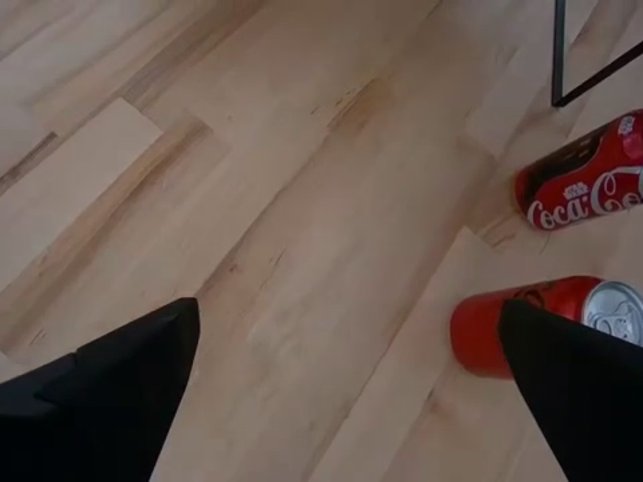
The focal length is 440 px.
the spot at <639, 192> camera range (centimetres) = 30.0
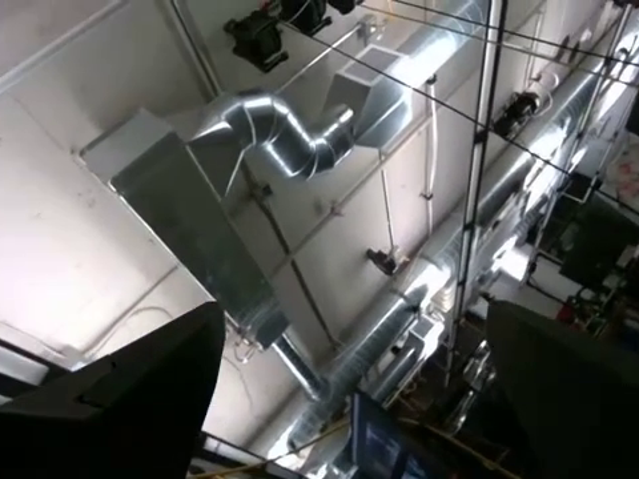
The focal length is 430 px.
the spot at <483, 24> camera range (centimetres) = 296.1
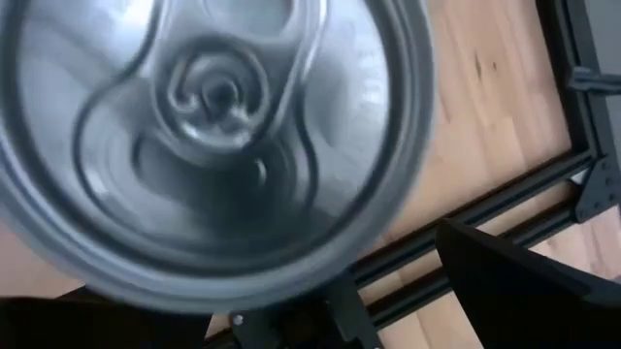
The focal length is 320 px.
the spot at <521, 117> camera range (centimetres) = 34.5
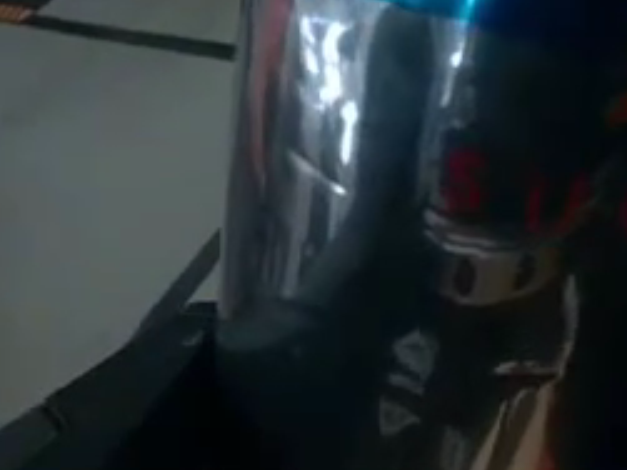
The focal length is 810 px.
the spot at <43, 301> camera range (centimetres) = 208.9
